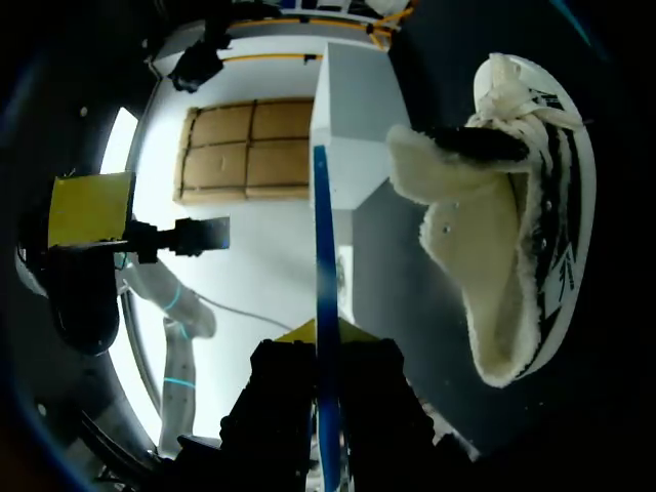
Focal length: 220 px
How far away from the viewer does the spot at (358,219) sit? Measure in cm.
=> The spot at (358,219) sits about 64.5cm away.
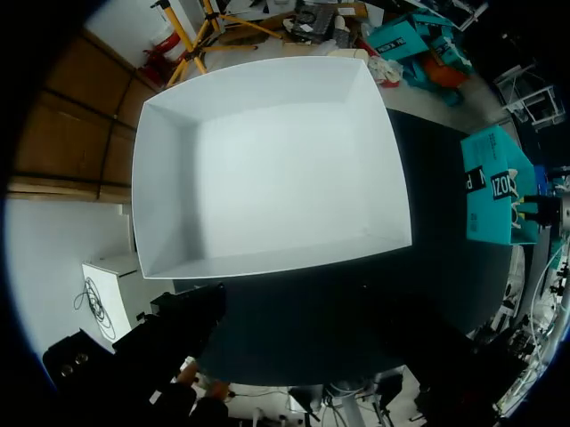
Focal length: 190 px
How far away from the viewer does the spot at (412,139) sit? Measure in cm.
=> The spot at (412,139) sits about 34.6cm away.
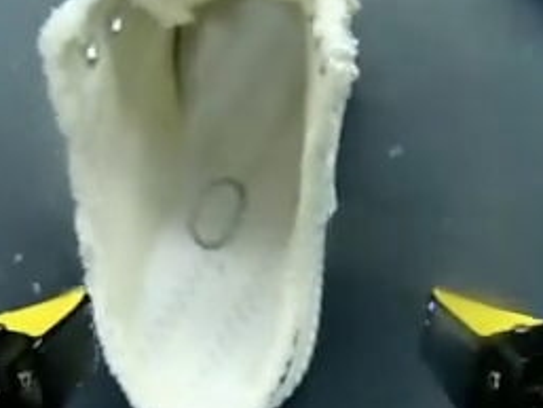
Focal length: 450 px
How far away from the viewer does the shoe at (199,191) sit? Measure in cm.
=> The shoe at (199,191) sits about 19.9cm away.
